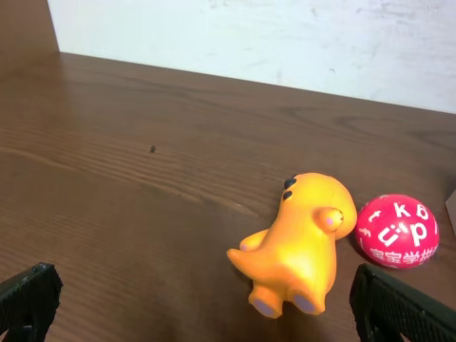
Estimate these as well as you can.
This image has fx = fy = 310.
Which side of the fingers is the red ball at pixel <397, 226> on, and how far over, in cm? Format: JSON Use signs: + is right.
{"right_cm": 15.8}

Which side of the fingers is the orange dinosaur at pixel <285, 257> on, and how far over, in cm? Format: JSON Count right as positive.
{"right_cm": 5.8}

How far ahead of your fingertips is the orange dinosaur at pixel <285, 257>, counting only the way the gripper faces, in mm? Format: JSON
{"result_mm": 92}

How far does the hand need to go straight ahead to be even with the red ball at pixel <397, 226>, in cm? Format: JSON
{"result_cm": 13.1}

